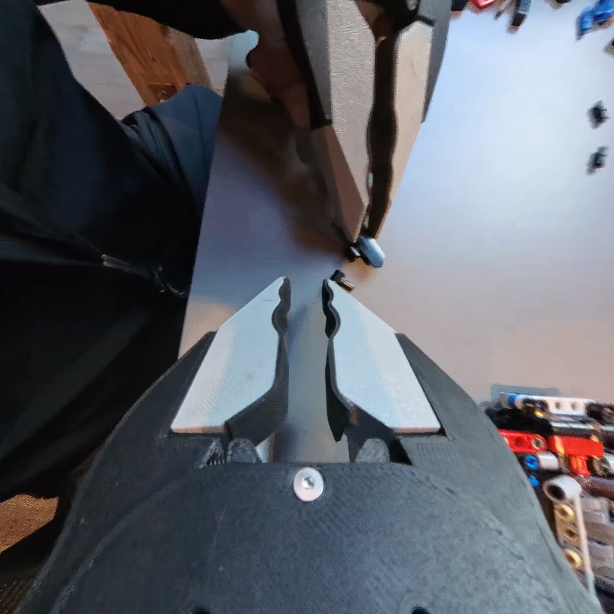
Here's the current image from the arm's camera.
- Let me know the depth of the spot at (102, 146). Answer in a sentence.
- The spot at (102, 146) lies at roughly 166 millimetres from the camera.
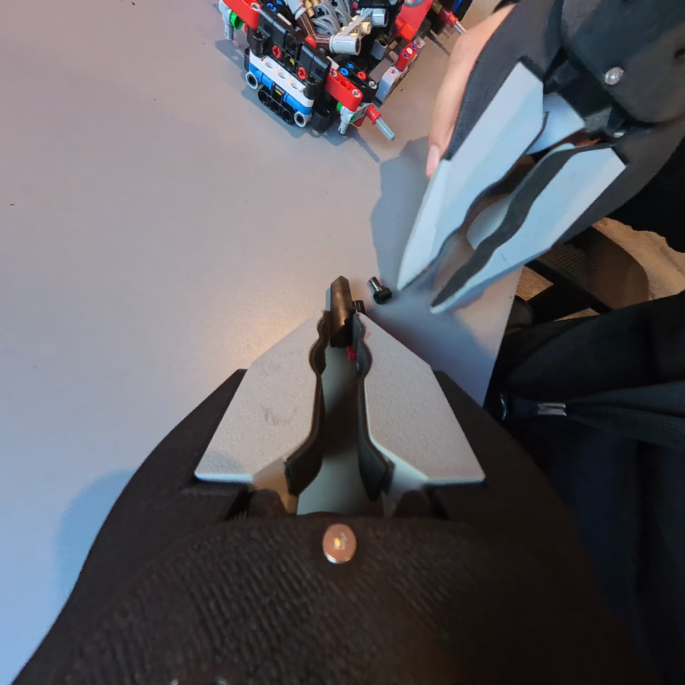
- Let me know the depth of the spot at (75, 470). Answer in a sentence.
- The spot at (75, 470) lies at roughly 104 millimetres from the camera.
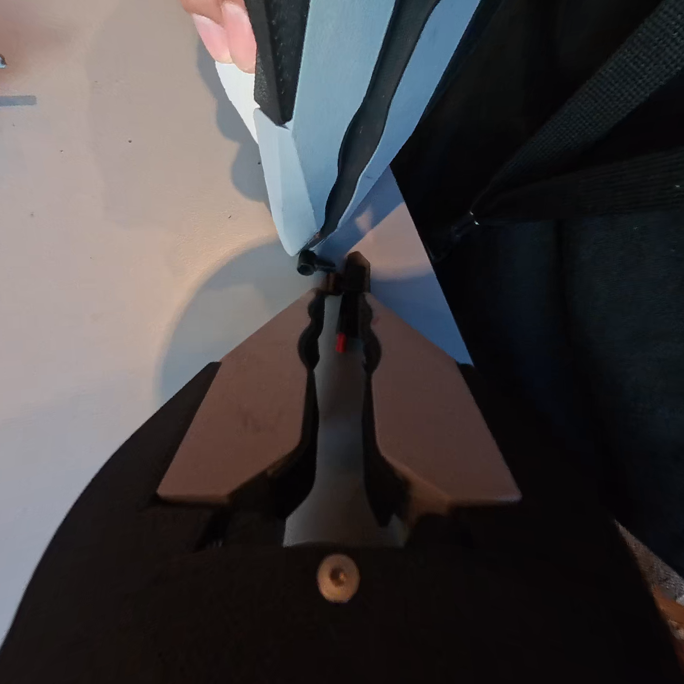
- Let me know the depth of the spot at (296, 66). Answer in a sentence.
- The spot at (296, 66) lies at roughly 79 millimetres from the camera.
